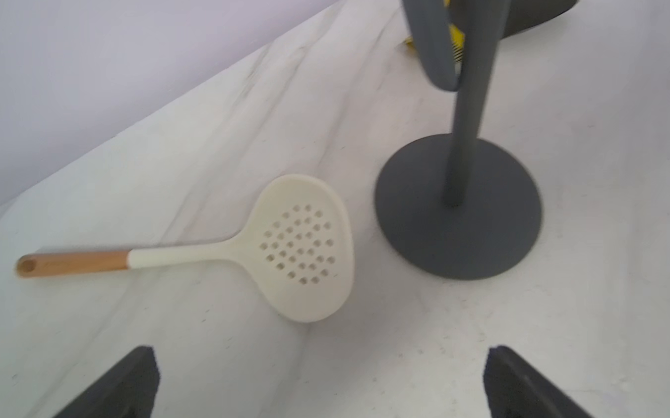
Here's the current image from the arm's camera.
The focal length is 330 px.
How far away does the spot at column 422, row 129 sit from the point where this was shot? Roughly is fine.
351 millimetres.
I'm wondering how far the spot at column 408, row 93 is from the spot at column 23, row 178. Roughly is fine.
497 millimetres.
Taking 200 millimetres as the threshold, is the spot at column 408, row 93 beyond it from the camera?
Yes.
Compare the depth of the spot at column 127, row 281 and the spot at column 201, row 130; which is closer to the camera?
The spot at column 127, row 281.
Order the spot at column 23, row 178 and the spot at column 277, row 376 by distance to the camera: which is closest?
The spot at column 277, row 376.
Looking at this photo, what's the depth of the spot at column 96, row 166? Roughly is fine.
408 millimetres.
